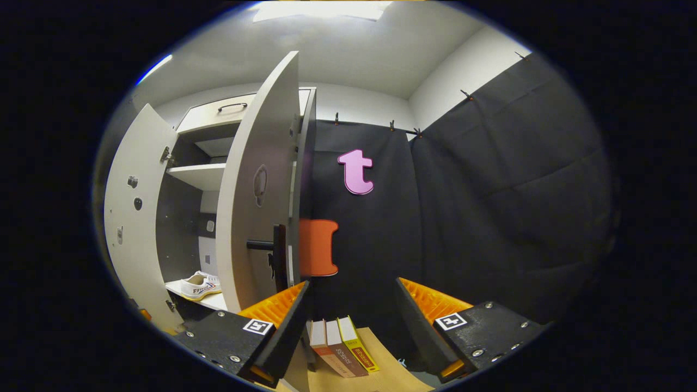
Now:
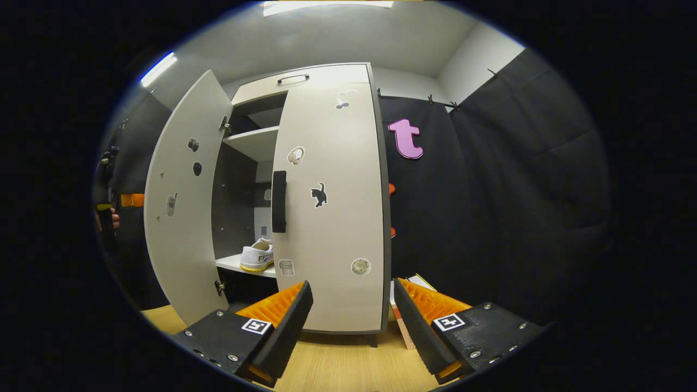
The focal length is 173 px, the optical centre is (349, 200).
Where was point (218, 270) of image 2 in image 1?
[167, 291]
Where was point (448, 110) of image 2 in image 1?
[410, 138]
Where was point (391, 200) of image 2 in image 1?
[333, 238]
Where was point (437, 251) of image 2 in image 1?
[382, 290]
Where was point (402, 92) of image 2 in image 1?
[364, 117]
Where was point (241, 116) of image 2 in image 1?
[187, 144]
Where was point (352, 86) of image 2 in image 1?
hidden
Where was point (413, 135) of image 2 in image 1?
[364, 167]
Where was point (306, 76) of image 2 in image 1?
[244, 105]
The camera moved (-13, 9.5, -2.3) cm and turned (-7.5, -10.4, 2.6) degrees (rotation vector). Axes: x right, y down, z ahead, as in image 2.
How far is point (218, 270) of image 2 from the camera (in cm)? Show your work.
Same point in image 1: (167, 291)
Lens distortion: too large to triangulate
Depth ~ 39.1 cm
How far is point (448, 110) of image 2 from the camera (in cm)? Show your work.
Same point in image 1: (410, 138)
Lens distortion: too large to triangulate
Depth ~ 92.3 cm
